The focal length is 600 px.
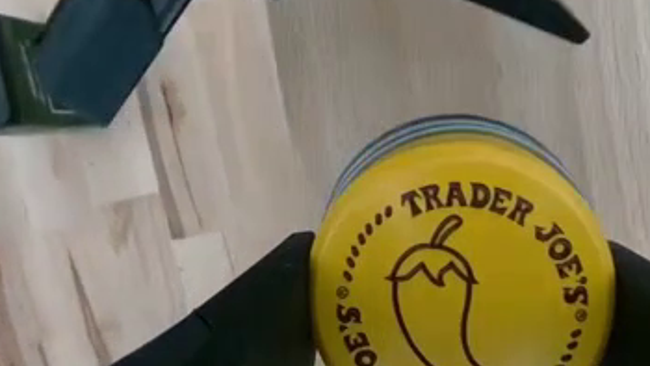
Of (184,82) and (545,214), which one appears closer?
(545,214)

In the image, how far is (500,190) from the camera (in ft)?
0.273

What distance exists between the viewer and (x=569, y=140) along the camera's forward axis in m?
0.195

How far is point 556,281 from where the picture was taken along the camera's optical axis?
0.085 meters

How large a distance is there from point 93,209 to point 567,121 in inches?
12.18

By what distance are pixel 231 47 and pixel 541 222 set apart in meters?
0.313

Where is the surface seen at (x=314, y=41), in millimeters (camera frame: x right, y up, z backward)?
(-3, 49, -210)

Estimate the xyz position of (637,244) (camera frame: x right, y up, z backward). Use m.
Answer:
(0.107, -0.021, -0.194)

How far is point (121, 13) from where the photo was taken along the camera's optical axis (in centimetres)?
11.9

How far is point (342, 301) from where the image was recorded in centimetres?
9.1

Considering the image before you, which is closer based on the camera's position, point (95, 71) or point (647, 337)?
point (647, 337)

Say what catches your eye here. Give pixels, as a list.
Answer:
- yellow-lidded brown glass spice jar (455, 311)

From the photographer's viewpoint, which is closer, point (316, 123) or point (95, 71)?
point (95, 71)

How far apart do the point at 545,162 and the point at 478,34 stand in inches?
4.86

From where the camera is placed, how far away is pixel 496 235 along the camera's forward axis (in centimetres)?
8.5

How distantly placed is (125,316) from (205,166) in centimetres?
11.2

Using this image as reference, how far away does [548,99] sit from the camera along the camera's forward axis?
19.5cm

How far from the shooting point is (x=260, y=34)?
14.40 inches
